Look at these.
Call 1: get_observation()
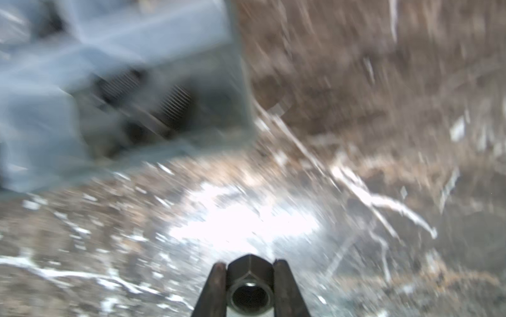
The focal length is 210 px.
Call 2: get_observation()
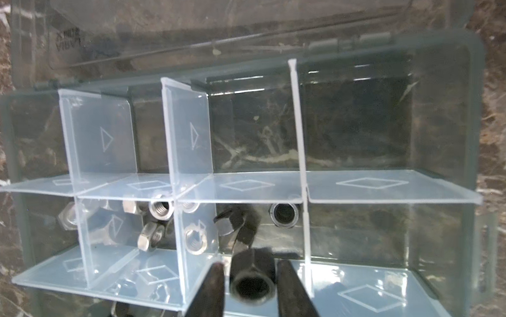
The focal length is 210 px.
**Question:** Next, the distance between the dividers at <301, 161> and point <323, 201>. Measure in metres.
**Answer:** 0.021 meters.

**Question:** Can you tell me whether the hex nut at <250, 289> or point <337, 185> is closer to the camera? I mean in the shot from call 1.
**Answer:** The hex nut at <250, 289>.

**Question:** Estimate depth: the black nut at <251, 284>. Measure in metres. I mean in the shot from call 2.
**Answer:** 0.099 meters.

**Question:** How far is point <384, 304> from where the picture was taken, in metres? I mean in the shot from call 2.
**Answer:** 0.123 meters.

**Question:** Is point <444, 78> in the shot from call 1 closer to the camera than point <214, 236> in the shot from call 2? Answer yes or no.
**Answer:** Yes.

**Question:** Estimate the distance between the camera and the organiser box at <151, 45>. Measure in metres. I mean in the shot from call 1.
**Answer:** 0.124 meters.

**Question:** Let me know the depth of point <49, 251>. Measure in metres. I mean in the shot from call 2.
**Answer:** 0.184 meters.

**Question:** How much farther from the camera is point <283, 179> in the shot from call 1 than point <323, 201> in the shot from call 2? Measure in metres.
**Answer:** 0.057 meters.

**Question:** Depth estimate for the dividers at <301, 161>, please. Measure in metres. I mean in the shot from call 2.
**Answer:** 0.102 meters.

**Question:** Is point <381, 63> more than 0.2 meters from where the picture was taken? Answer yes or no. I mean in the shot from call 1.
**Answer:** No.

